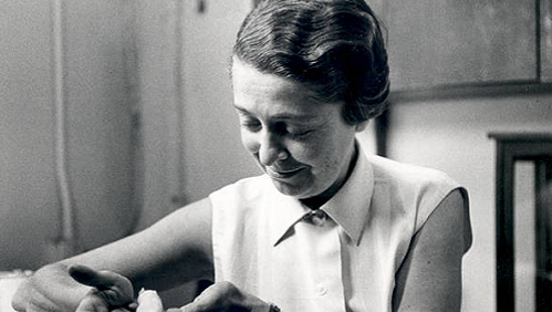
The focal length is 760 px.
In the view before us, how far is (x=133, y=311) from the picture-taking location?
30.2 inches

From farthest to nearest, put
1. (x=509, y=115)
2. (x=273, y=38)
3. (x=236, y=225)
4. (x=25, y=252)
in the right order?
(x=509, y=115)
(x=25, y=252)
(x=236, y=225)
(x=273, y=38)

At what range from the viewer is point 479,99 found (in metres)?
1.68

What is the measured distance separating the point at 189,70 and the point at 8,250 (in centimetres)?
46

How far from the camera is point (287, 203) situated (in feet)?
3.32

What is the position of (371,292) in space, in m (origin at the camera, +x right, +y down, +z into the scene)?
(0.12, 0.17, 0.95)

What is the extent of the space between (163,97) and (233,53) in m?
0.60

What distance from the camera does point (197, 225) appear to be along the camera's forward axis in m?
1.05

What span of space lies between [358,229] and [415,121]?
0.84 meters

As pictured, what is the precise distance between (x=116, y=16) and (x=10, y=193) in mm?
384

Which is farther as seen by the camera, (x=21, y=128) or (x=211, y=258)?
(x=21, y=128)

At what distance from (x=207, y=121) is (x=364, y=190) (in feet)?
1.67

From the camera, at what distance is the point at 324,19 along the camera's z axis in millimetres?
835

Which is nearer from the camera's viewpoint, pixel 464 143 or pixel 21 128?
pixel 21 128

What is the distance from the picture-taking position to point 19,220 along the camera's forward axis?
4.46ft

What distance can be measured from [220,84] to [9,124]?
396 mm

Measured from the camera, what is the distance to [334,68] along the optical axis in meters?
0.85

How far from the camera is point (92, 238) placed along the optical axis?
1.45 metres

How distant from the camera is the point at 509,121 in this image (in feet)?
5.34

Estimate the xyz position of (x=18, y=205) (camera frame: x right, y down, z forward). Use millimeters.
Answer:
(-461, 88, 1341)

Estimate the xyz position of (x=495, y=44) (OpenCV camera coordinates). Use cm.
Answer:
(40, -20, 139)

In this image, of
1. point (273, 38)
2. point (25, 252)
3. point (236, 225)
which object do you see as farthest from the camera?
point (25, 252)
